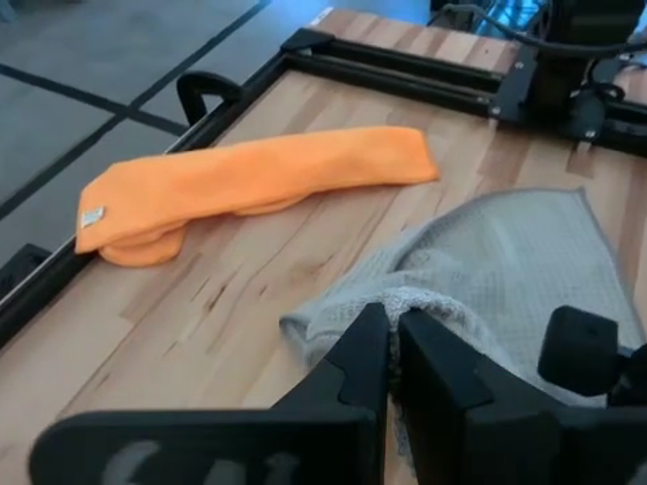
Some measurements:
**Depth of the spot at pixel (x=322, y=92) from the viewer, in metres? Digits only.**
0.604

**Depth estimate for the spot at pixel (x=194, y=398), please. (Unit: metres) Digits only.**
0.359

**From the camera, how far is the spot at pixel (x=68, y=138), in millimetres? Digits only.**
2009

